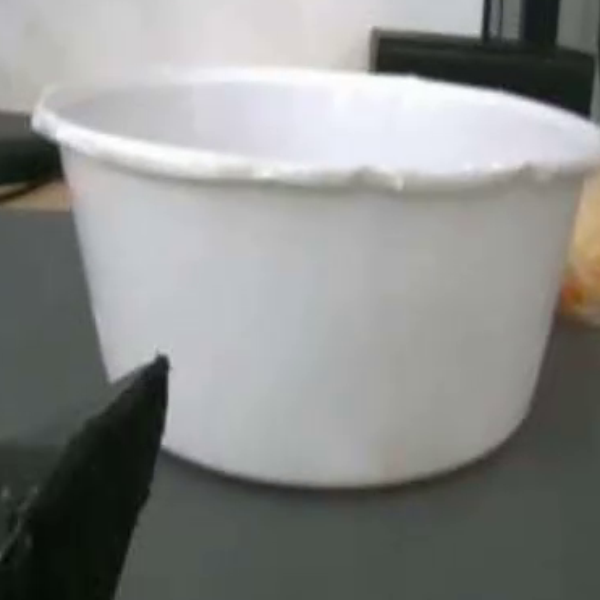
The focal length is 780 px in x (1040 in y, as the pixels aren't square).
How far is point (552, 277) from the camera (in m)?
0.300
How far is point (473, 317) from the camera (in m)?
0.269
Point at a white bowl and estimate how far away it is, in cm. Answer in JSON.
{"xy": [338, 246], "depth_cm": 24.0}
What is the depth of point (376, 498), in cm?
28.5
